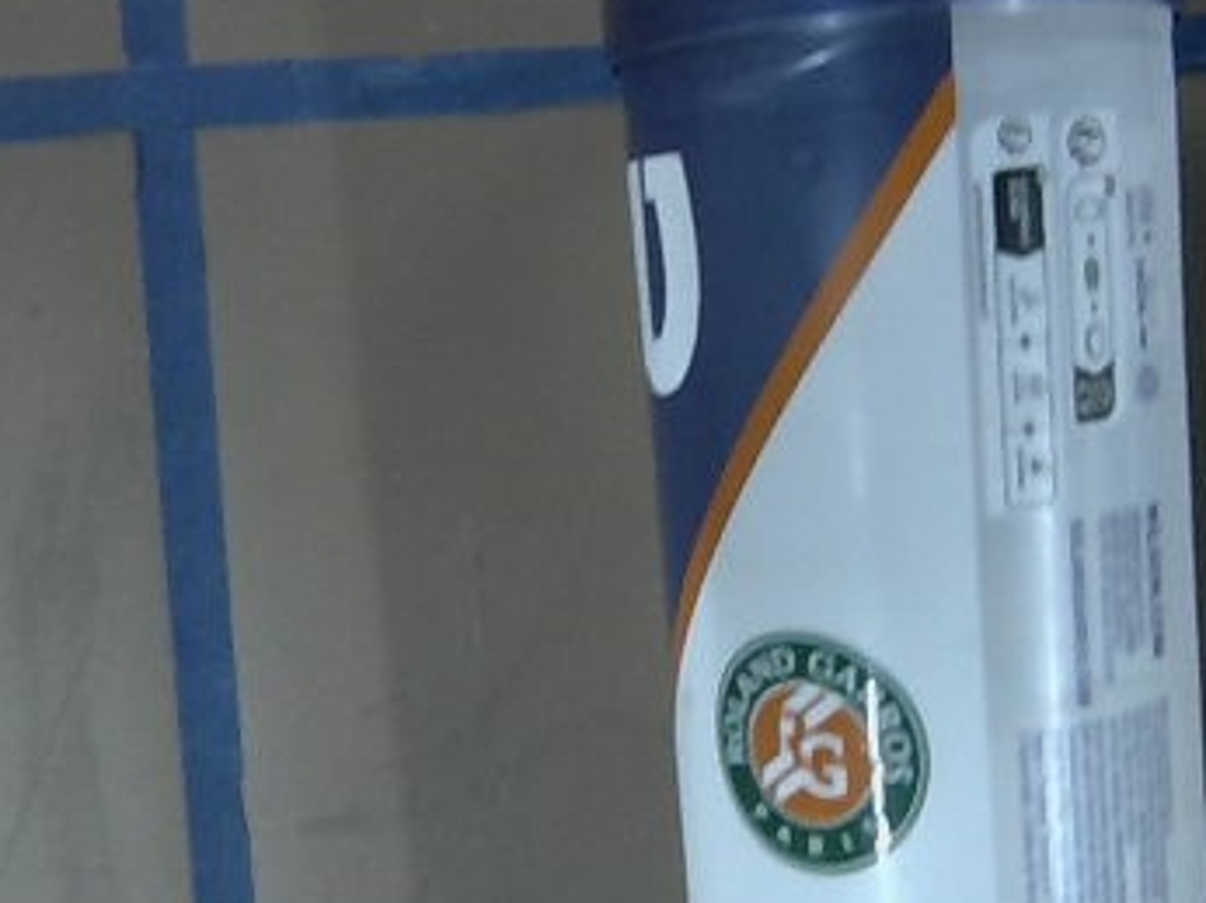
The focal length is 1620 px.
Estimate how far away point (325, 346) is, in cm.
26.0
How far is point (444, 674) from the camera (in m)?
0.267
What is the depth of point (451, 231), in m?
0.259
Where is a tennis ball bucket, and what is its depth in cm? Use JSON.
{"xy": [904, 155], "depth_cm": 18.8}
